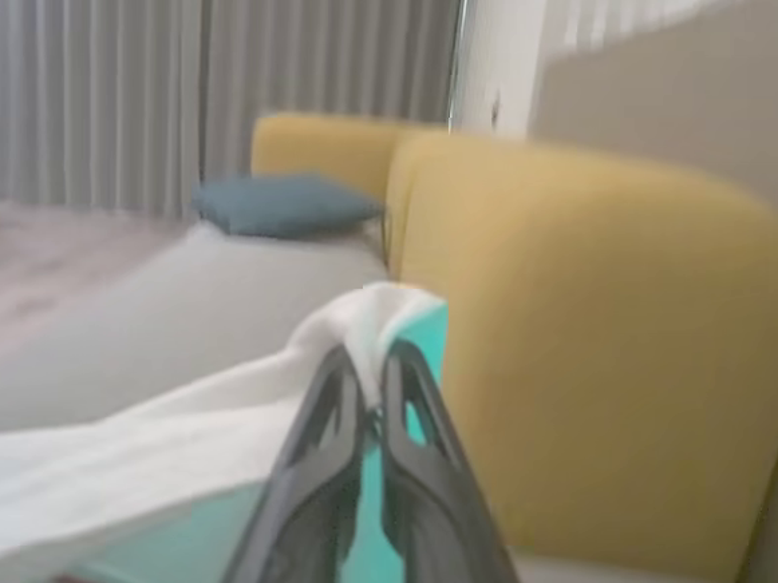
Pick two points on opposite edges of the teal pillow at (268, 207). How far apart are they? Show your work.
Physical size ≈ 50.0 cm
Edge pixels: (197, 212), (375, 201)
Size in the image = √((375 - 197)² + (212 - 201)²) = 178 px
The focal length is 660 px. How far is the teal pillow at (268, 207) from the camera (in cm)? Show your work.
Distance = focal length × physical size / size in the image = 660 × 50.0 / 178 = 185.4 cm
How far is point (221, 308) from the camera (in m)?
1.10
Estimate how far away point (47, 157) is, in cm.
377.4
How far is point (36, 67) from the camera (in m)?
3.64
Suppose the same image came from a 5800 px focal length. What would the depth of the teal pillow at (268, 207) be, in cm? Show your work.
Distance = focal length × physical size / size in the image = 5800 × 50.0 / 178 = 1629.2 cm
